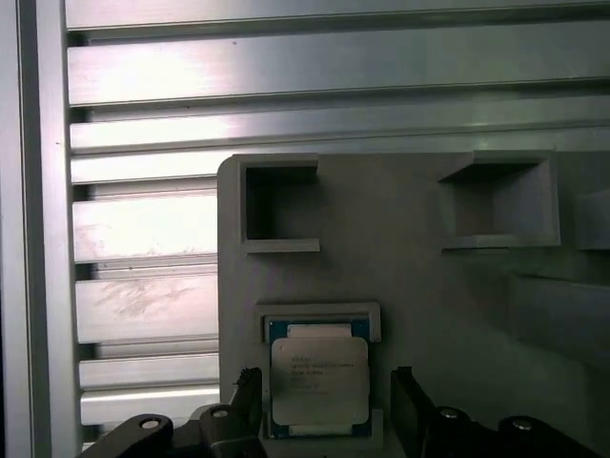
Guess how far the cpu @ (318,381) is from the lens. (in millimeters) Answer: Estimated at 165 mm.
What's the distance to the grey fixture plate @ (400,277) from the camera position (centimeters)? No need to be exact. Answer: It's about 18 cm away.
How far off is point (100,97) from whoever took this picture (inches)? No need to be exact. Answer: 8 in from the camera.
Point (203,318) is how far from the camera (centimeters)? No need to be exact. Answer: 19 cm from the camera.
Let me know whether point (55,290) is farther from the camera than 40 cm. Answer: No
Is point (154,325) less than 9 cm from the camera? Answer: No
